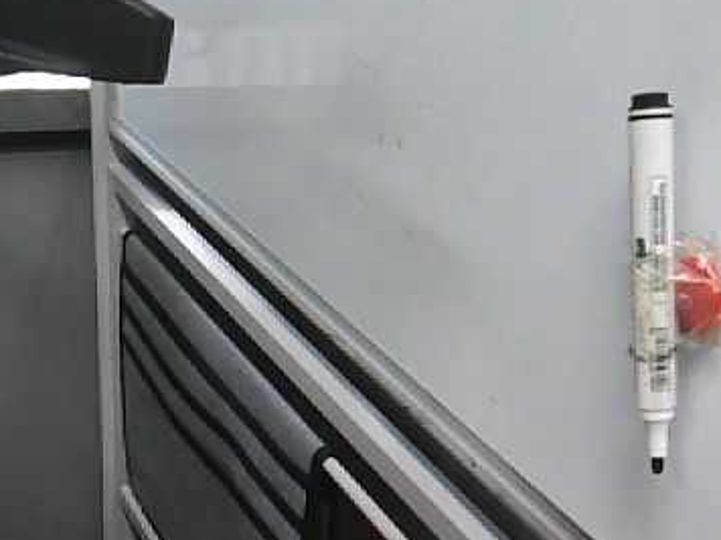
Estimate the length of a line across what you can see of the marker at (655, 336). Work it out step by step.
Actual size ≈ 13.7 cm
Opposite edges: (650, 93), (659, 471)
Size in the image = sqrt((659 - 650)^2 + (471 - 93)^2) = 378 px
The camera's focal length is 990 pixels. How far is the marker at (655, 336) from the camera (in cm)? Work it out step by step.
Depth = focal length * actual size / size in the image = 990 * 13.7 / 378 = 35.9 cm
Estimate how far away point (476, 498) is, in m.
0.511
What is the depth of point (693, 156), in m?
0.349
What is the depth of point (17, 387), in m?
1.026
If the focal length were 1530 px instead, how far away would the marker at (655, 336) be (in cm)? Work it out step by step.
Depth = focal length * actual size / size in the image = 1530 * 13.7 / 378 = 55.5 cm
